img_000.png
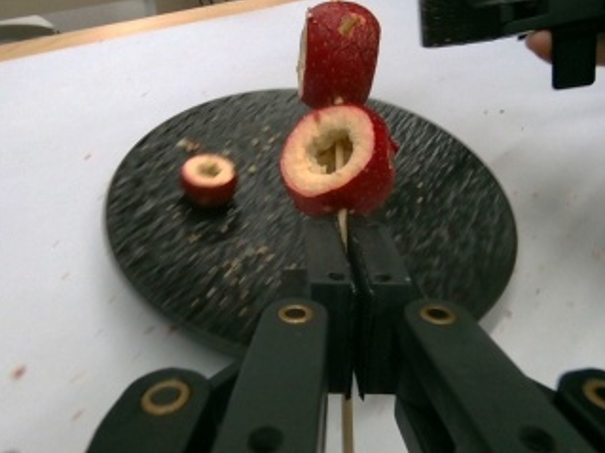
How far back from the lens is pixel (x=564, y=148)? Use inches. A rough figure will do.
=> about 12 inches
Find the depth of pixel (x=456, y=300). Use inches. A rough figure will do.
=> about 7 inches
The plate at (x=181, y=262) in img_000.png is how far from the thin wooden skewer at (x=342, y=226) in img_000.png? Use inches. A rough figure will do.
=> about 4 inches
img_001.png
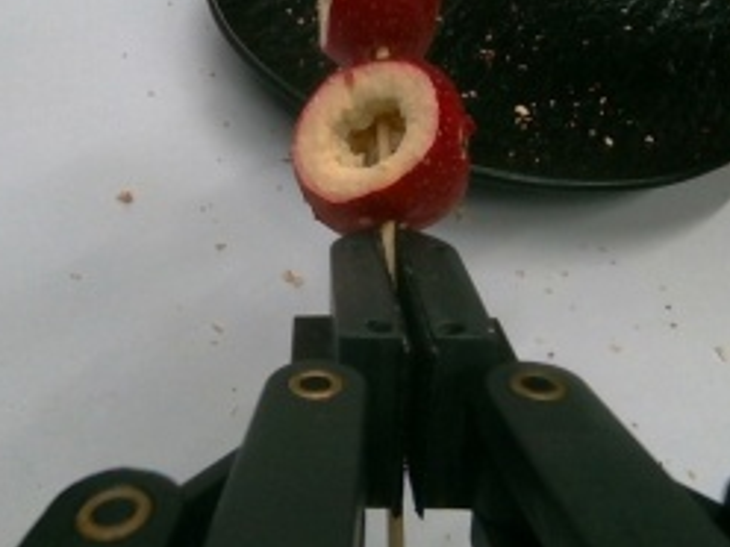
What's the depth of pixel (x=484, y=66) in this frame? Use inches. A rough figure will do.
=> about 9 inches
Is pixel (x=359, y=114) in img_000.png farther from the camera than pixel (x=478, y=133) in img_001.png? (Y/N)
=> N
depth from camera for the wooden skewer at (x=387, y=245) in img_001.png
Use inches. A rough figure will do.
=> about 4 inches
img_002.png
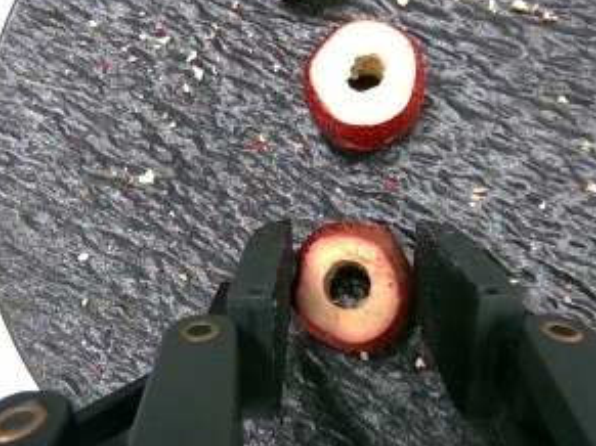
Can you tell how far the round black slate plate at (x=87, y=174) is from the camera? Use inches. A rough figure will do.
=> about 5 inches
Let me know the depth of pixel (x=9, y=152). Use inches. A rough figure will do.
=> about 5 inches
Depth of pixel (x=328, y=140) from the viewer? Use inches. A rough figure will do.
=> about 5 inches
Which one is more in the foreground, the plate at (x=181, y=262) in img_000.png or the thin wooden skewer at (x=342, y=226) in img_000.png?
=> the thin wooden skewer
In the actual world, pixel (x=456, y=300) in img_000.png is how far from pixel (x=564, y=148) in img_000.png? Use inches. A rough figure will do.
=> about 8 inches
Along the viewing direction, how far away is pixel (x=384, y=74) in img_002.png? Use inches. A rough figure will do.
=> about 4 inches
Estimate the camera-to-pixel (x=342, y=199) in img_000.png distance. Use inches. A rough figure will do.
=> about 4 inches
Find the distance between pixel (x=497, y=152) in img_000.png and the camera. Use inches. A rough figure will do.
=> about 12 inches
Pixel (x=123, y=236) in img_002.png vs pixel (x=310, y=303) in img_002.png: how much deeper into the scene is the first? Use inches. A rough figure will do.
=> about 2 inches
